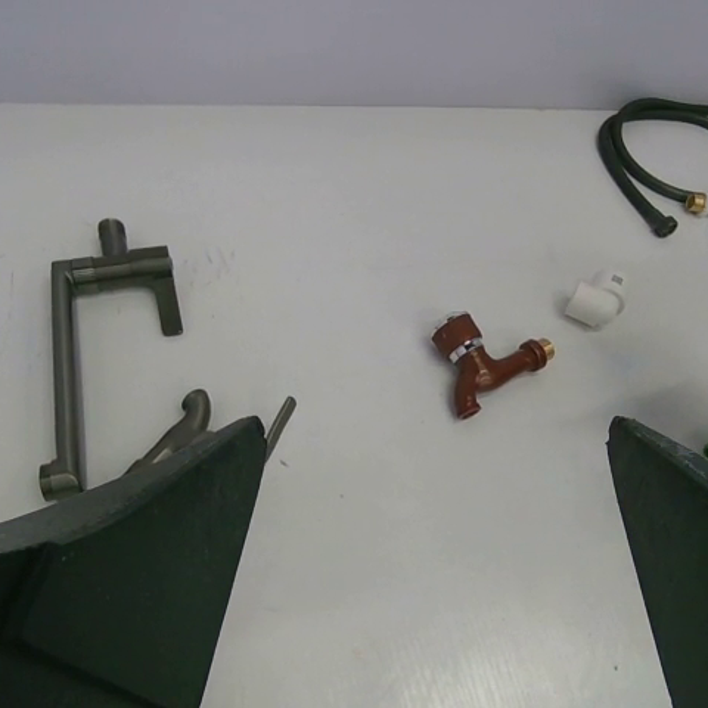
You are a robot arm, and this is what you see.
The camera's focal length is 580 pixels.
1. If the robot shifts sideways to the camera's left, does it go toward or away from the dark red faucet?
away from
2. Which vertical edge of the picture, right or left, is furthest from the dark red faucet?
left
